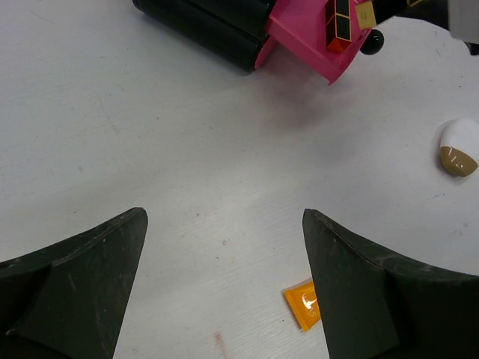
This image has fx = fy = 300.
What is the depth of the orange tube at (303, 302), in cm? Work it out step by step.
Real size ≈ 4.3 cm
Edge pixels: (297, 286), (313, 324)
Size in pixels = √((313 - 297)² + (324 - 286)²) = 41 px
Depth = focal length · real size / size in pixels = 300 · 4.3 / 41 = 31.5 cm
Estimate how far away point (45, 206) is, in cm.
33.0
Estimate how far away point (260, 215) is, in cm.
36.1
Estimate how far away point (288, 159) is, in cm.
39.0
